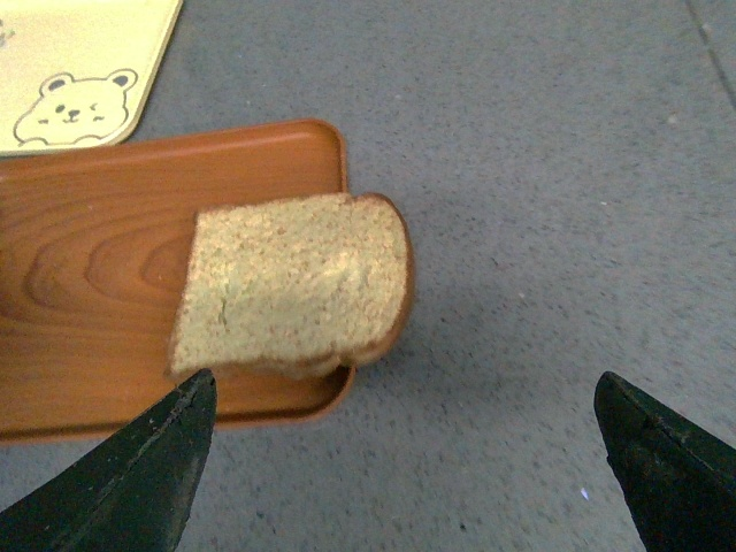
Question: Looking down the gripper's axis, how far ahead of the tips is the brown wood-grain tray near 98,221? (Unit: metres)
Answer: 0.239

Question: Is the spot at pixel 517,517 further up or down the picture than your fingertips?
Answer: down

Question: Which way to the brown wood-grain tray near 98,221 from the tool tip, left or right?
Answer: left

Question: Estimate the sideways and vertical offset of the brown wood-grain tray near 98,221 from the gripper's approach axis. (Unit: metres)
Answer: left: 0.210 and down: 0.061

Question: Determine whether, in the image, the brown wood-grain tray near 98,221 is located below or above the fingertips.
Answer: above

